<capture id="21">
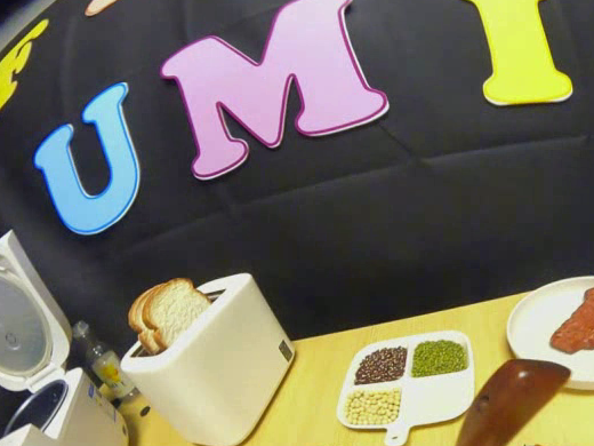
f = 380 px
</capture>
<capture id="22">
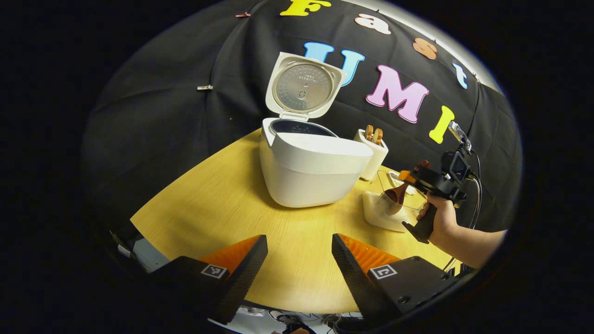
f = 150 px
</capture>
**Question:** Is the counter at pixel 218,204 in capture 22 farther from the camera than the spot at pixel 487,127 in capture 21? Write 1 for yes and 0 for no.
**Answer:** 0

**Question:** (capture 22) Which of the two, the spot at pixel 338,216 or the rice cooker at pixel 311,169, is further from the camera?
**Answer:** The spot at pixel 338,216.

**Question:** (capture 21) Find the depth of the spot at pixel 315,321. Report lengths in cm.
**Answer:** Approx. 67.9 cm.

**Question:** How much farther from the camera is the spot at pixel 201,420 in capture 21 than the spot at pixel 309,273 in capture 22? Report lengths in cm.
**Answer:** 15.8 cm.

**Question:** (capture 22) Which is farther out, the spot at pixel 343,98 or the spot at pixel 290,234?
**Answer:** The spot at pixel 343,98.

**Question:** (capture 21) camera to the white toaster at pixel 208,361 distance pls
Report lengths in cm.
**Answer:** Approx. 39.1 cm.

